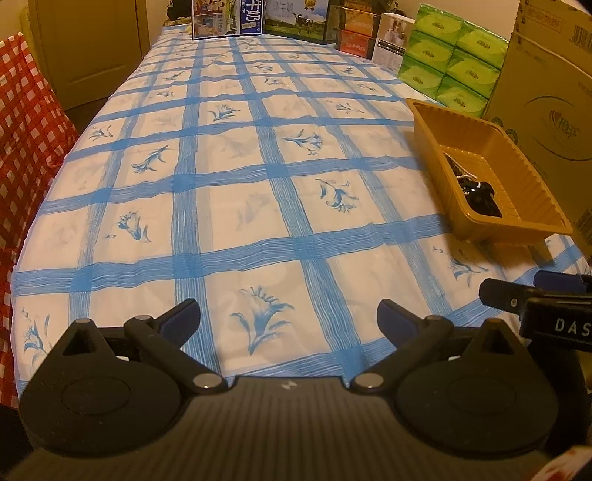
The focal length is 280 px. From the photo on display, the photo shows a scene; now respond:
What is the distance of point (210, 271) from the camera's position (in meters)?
0.232

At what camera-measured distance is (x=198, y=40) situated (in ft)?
2.645

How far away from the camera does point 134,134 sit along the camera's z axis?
1.195ft

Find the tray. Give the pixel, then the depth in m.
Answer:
(518, 163), 0.324 m

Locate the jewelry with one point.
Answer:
(477, 192)

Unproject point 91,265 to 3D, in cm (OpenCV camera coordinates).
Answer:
(-19.3, 3.1, 21.8)

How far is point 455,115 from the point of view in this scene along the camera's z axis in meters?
0.378

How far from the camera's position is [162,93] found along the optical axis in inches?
18.34

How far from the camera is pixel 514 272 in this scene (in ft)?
0.828

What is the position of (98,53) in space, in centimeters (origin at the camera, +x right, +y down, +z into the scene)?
(-134.6, -127.5, 127.6)

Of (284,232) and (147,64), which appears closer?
(284,232)

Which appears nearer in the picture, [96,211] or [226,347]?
[226,347]

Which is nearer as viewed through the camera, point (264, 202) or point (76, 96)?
point (264, 202)

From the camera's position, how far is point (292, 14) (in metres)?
0.796

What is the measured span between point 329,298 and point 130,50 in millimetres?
2087

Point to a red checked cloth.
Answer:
(25, 122)

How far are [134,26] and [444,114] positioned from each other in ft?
6.452

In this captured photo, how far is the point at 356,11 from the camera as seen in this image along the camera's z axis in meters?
0.661

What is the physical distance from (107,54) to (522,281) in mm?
2314

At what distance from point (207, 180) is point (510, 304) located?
31.2 centimetres
